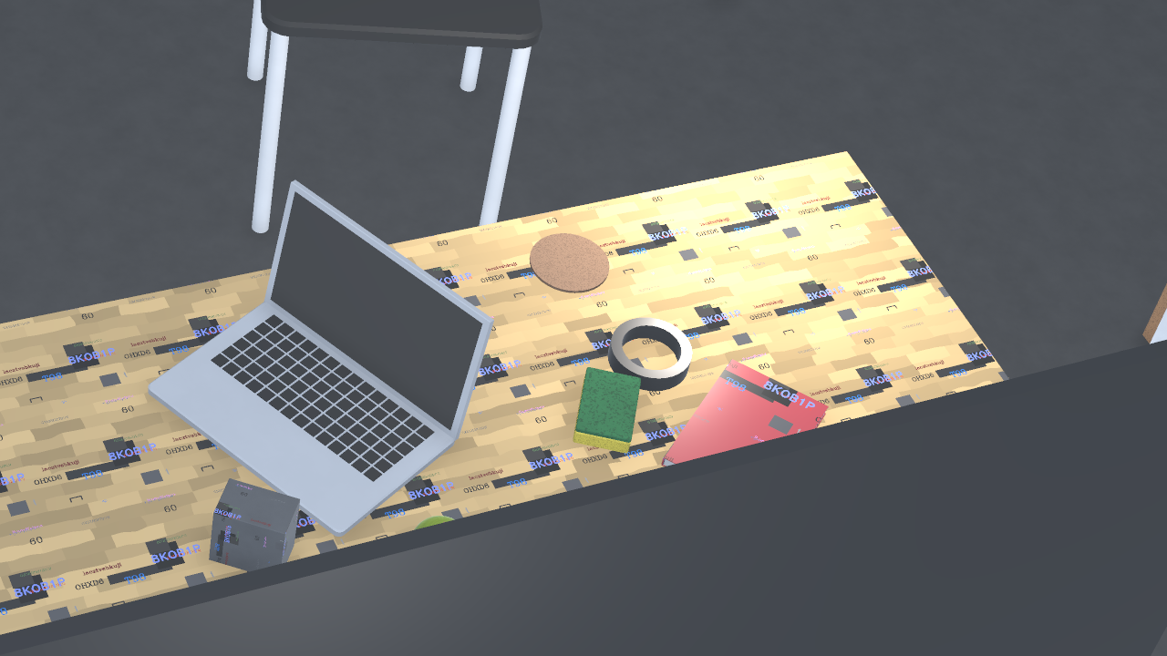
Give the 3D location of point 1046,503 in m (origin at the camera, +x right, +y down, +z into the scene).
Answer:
(0.498, 0.189, 2.738)

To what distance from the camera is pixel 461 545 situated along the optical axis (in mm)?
2310

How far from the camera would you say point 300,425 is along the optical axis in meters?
3.023

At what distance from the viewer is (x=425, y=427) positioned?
3.053 meters

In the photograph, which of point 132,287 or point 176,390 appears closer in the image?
point 176,390

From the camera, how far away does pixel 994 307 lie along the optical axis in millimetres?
4398

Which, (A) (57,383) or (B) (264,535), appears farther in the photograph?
(A) (57,383)

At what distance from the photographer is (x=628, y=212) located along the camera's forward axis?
3389 millimetres

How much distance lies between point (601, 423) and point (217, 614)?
93.7 cm

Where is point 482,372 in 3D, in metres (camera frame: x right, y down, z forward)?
(-0.125, 0.055, 3.148)

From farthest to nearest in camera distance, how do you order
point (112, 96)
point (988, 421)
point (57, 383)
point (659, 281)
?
point (112, 96)
point (659, 281)
point (57, 383)
point (988, 421)

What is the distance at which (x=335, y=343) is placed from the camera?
3106 mm

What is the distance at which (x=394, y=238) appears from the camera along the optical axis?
168.13 inches

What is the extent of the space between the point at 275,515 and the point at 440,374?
29.6cm

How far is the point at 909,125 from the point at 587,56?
0.608m

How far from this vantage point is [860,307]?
10.951 feet

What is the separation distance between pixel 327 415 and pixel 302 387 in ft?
0.168
